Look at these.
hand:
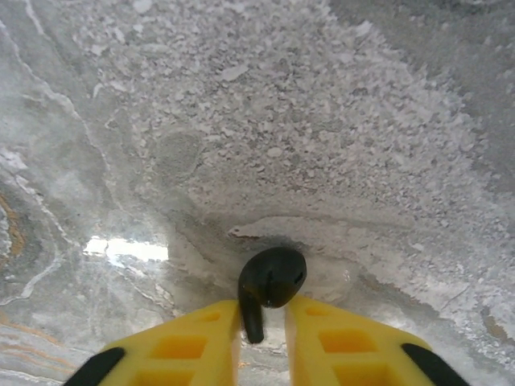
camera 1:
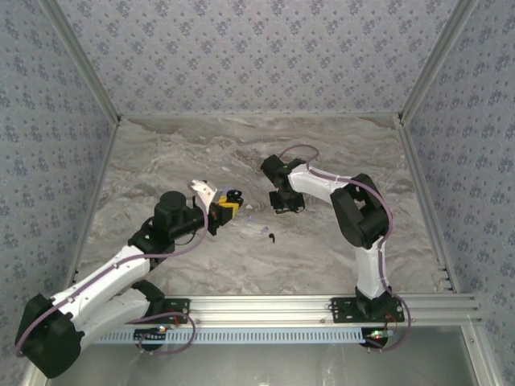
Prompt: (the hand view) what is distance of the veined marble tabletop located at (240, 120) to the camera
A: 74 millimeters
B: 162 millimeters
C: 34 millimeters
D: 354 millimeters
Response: A

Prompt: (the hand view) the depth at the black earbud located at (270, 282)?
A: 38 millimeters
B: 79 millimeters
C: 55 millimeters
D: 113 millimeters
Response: B

